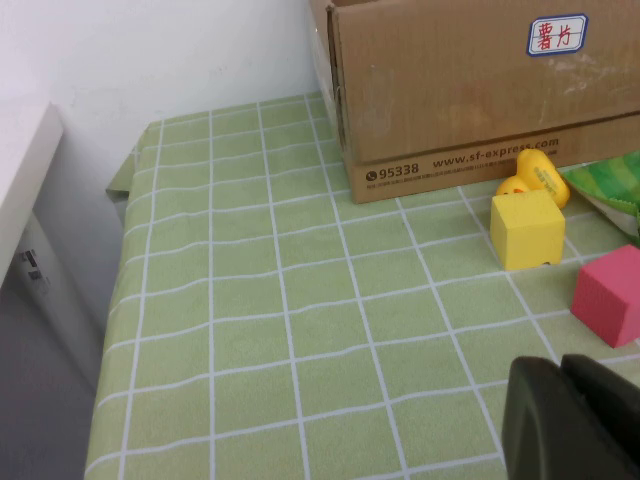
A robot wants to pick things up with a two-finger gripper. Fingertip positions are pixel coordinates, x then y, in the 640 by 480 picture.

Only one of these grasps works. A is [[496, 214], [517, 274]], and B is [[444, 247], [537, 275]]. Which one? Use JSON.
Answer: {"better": "A", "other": "slips"}

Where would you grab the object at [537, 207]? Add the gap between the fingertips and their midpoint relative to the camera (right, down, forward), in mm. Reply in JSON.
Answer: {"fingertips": [[477, 245], [566, 238]], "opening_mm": 59, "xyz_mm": [141, -4, 416]}

